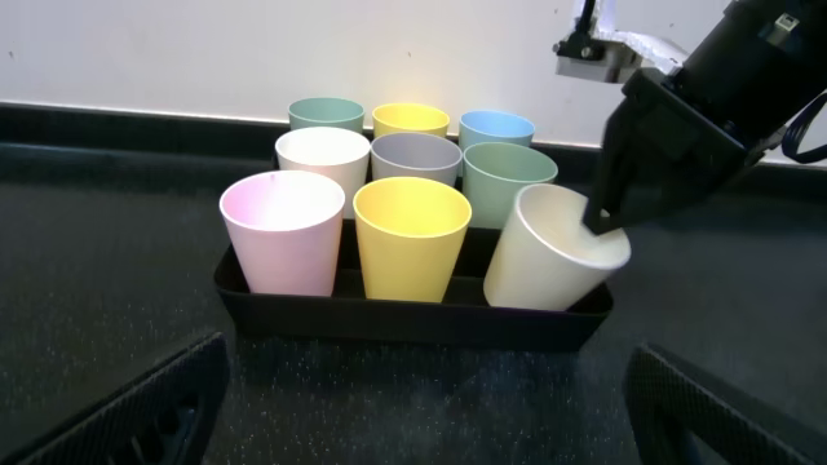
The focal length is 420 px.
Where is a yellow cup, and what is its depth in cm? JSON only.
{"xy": [410, 239], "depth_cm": 25.3}
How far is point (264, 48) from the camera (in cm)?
50.0
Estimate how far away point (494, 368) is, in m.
0.284
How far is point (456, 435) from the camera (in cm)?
24.0
